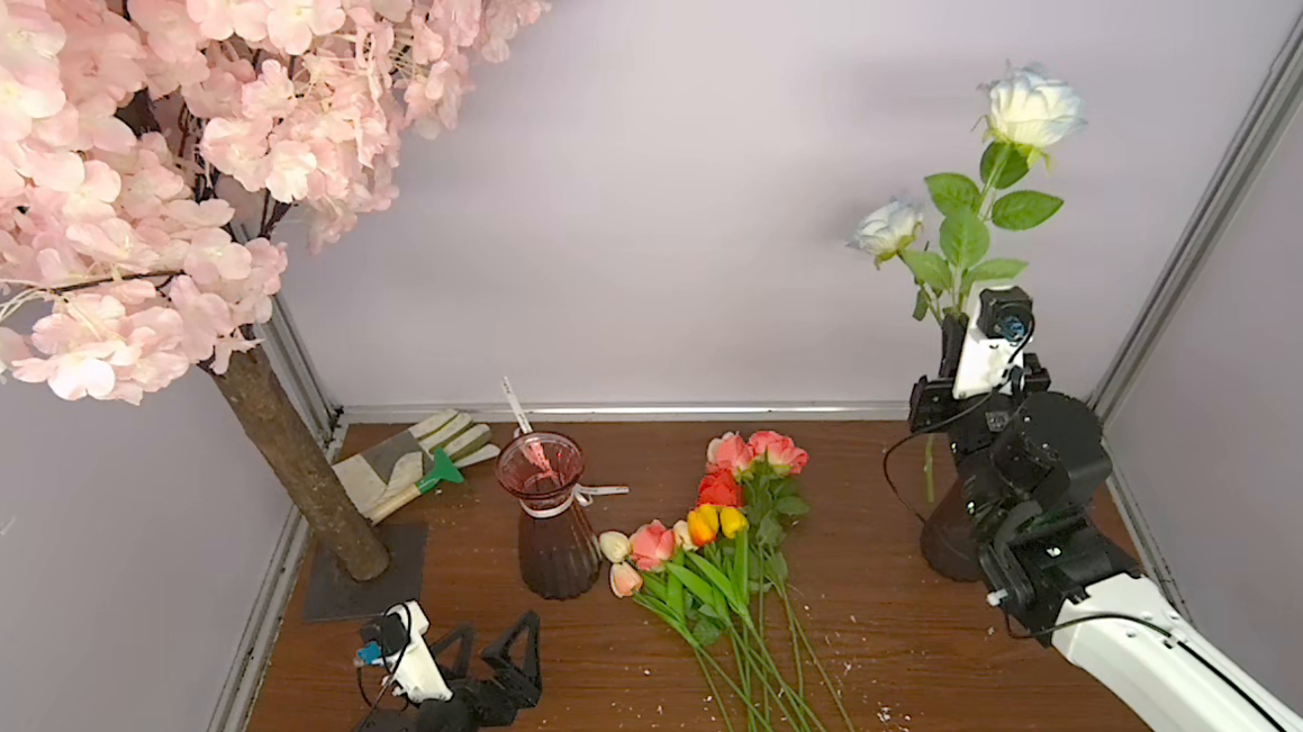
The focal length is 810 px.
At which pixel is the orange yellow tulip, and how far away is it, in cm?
(709, 524), 105.1 cm
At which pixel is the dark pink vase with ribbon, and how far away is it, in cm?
(560, 554), 96.5 cm
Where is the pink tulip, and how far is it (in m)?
(653, 543), 1.030 m
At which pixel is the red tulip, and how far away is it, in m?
(723, 487), 1.082 m
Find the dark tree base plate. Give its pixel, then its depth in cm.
(332, 596), 104.4 cm
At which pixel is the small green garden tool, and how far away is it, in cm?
(443, 469), 112.8 cm
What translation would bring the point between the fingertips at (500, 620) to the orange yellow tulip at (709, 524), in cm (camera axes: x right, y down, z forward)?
22.1, -8.3, 24.2
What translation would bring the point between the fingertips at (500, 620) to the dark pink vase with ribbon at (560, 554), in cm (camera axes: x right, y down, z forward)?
3.9, -5.1, 15.5
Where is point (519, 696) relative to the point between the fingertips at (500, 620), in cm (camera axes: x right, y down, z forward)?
3.3, 5.6, -7.8
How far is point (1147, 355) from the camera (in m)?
1.137
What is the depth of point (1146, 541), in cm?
114.0
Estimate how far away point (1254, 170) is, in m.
0.926
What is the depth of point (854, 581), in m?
1.055
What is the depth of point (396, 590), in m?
1.056
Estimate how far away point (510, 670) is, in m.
0.718
